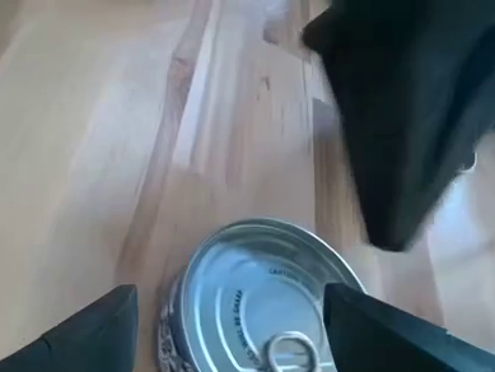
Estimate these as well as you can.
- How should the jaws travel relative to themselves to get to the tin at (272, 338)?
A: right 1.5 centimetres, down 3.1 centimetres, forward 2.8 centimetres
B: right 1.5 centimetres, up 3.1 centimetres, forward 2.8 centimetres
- A: right 1.5 centimetres, down 3.1 centimetres, forward 2.8 centimetres
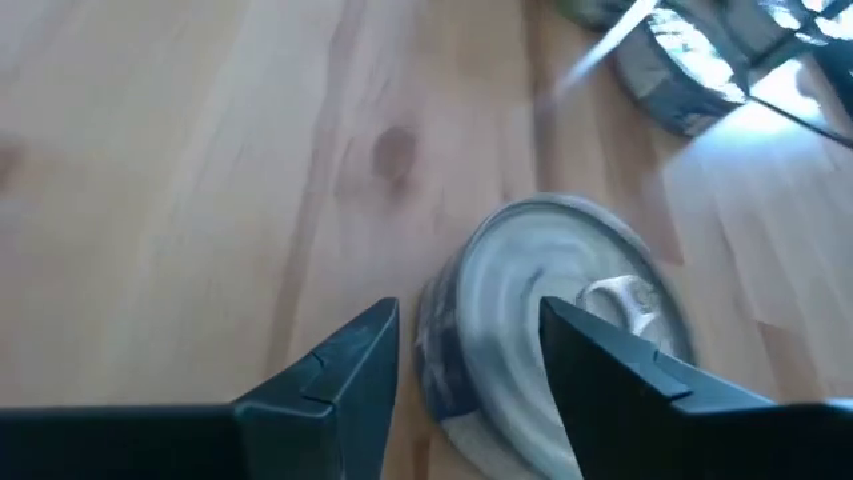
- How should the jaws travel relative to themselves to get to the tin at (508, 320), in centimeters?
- right 0.9 centimetres, down 0.6 centimetres, forward 0.7 centimetres
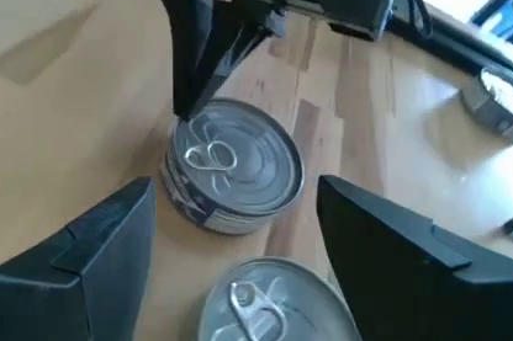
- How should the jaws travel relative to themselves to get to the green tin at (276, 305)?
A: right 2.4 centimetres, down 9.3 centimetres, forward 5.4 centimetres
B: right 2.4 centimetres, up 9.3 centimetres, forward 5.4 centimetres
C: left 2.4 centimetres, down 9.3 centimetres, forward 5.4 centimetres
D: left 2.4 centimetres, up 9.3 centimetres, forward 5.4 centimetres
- A: right 2.4 centimetres, down 9.3 centimetres, forward 5.4 centimetres
